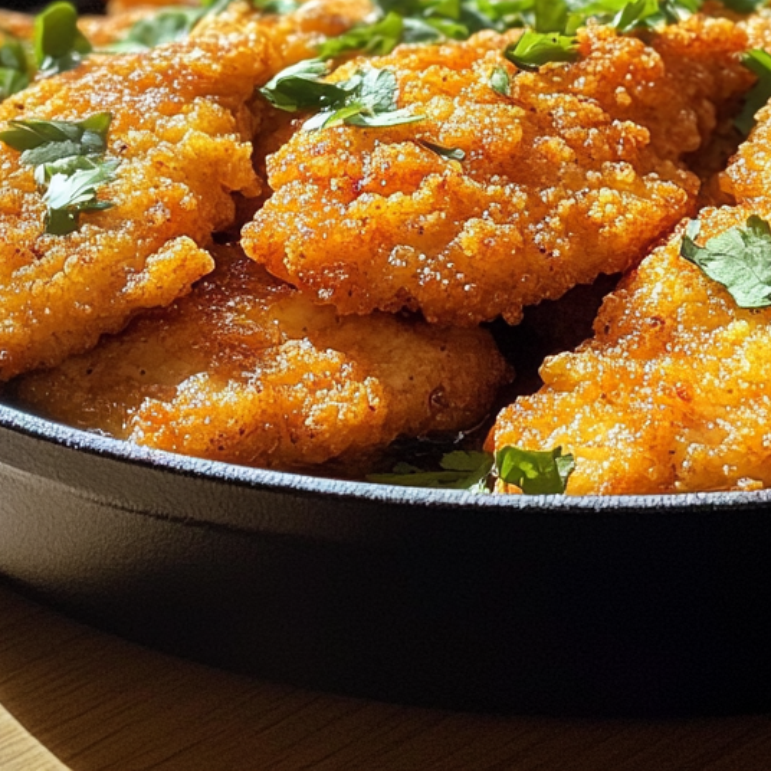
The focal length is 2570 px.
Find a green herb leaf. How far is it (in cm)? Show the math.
Location: (446, 475)
Edges: (366, 478), (491, 469)
Size in pixels = sqrt((491 - 366)^2 + (478 - 469)^2) = 125 px
Actual size: about 2.2 cm
Depth = focal length * actual size / size in pixels = 2570 * 2.2 / 125 = 45.2 cm
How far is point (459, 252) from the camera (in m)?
0.459
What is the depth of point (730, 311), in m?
0.456
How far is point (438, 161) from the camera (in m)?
0.479
